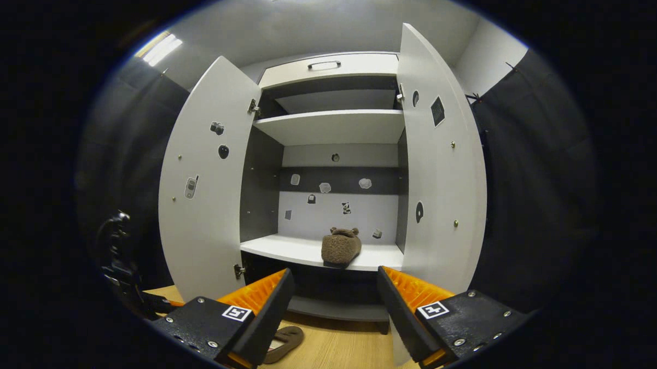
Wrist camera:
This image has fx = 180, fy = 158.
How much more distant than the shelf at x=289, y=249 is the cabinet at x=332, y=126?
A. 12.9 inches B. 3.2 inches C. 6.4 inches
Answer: B. 3.2 inches
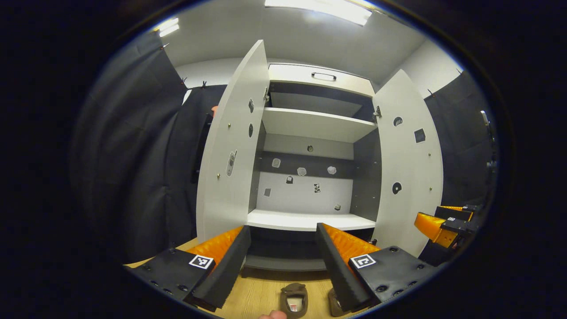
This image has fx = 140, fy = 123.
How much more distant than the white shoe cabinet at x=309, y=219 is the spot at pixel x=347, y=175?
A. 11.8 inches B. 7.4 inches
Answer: B. 7.4 inches
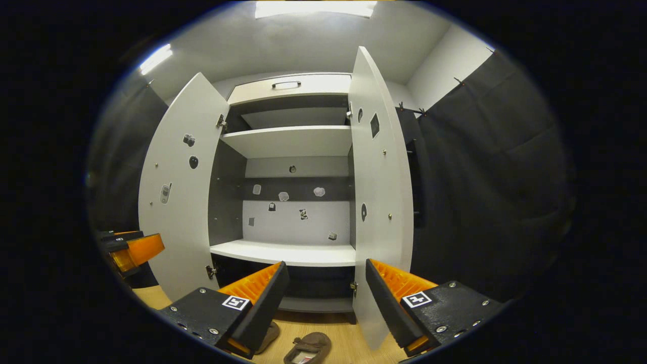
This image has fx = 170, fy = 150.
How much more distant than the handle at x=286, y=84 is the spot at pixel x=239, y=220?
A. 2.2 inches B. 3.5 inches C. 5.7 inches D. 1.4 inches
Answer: C. 5.7 inches
